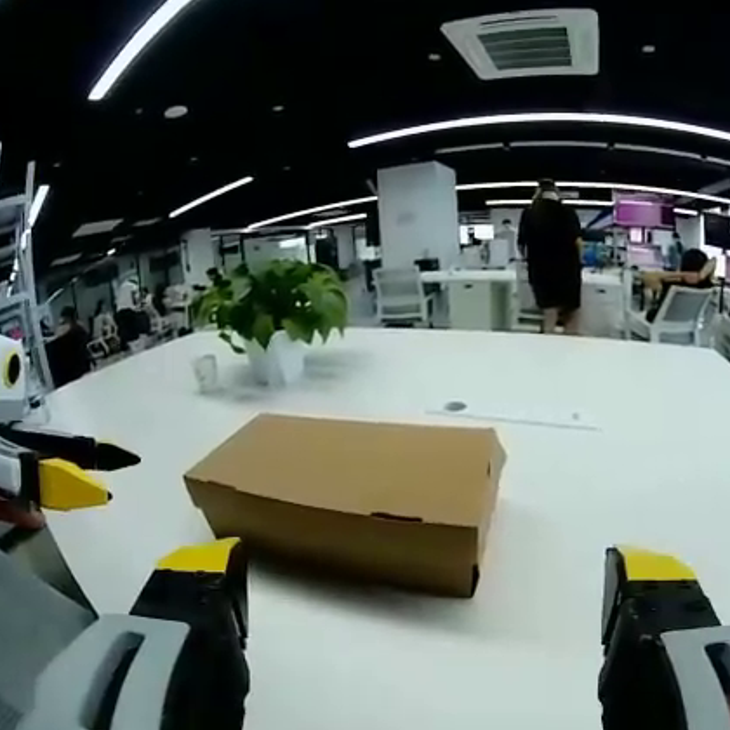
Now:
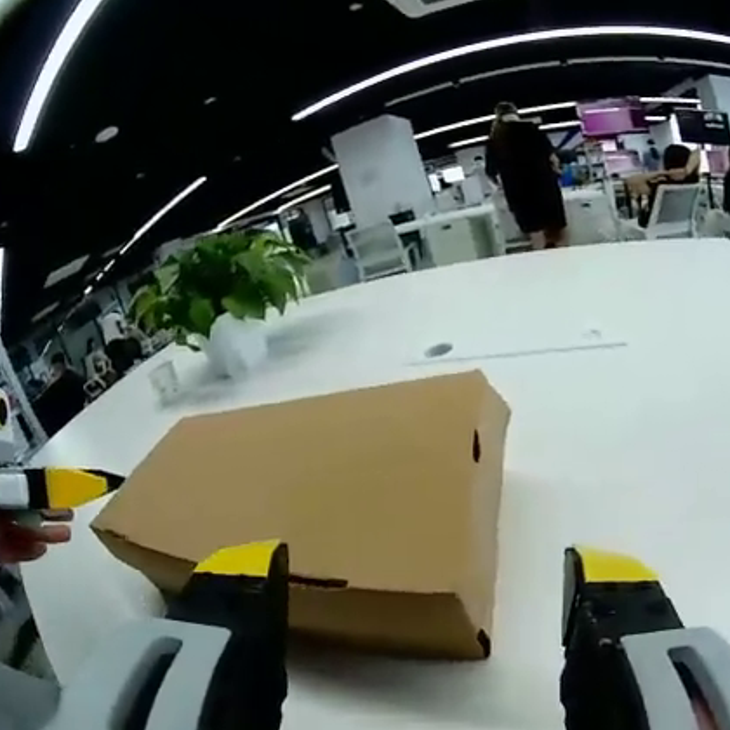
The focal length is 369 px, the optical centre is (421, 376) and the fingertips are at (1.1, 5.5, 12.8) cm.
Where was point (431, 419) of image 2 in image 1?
[455, 452]
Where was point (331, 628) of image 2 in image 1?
[363, 553]
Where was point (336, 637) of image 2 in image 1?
[361, 565]
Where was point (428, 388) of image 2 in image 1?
[452, 434]
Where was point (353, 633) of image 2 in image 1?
[380, 560]
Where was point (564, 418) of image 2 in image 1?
[546, 472]
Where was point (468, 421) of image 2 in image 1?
[484, 455]
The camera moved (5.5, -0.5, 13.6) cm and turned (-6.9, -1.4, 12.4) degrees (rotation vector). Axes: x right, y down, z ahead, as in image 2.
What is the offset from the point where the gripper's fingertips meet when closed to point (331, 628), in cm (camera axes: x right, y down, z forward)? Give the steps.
In image 1: (363, 553)
Lens distortion: too large to triangulate
Depth: about 14.8 cm
Right of the camera: about -4.5 cm
Down from the camera: about 12.5 cm
From the fingertips = (right, down, depth) - fingertips = (-4.5, 12.5, 14.8) - (1.1, 5.5, 12.8) = (-5.6, 7.0, 2.0) cm
Is that point where the fingertips would close? no
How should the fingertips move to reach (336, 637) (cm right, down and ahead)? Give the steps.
In image 1: (361, 565)
Lens distortion: too large to triangulate
Depth: about 15.7 cm
Right of the camera: about -4.6 cm
Down from the camera: about 13.9 cm
From the fingertips = (right, down, depth) - fingertips = (-4.6, 13.9, 15.7) - (1.1, 5.5, 12.8) = (-5.7, 8.4, 2.9) cm
Is that point where the fingertips would close? no
